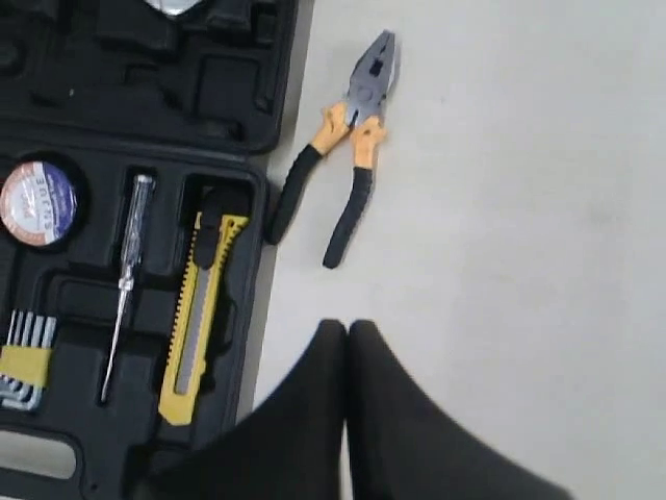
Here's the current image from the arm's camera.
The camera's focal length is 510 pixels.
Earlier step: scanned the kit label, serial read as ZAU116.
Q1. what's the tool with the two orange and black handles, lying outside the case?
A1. pliers

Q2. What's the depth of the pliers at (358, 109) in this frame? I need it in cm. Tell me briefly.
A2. Depth: 33.0 centimeters.

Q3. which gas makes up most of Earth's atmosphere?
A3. nitrogen

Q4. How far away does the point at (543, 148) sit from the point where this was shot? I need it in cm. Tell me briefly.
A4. Roughly 33.3 centimeters.

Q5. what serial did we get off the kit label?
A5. ZAU116

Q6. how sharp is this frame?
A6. a bit soft, but readable

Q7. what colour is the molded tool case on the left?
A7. The tool case is black.

